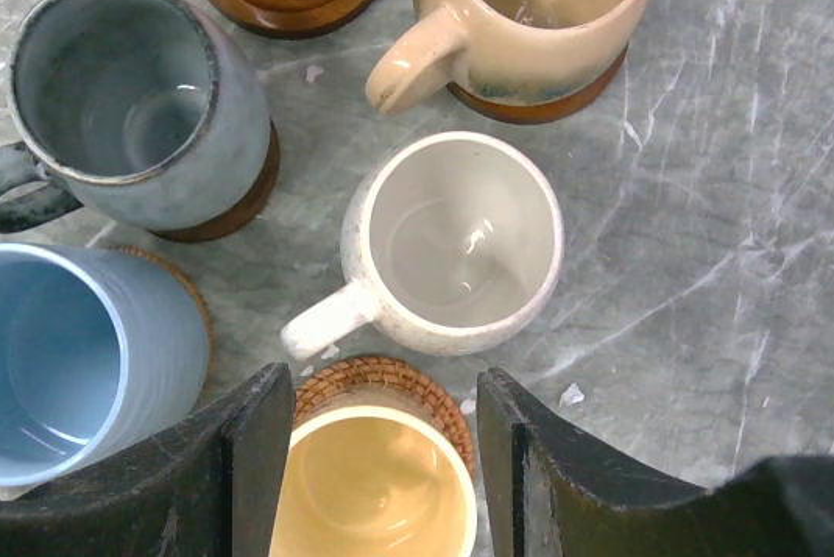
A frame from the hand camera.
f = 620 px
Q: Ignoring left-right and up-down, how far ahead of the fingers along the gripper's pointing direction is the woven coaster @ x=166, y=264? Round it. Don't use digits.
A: thirteen centimetres
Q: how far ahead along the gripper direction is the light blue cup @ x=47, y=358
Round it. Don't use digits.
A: nine centimetres
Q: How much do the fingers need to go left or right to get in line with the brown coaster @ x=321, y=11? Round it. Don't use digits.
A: left: four centimetres
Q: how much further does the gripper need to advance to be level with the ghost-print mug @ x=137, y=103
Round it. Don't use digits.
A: nineteen centimetres
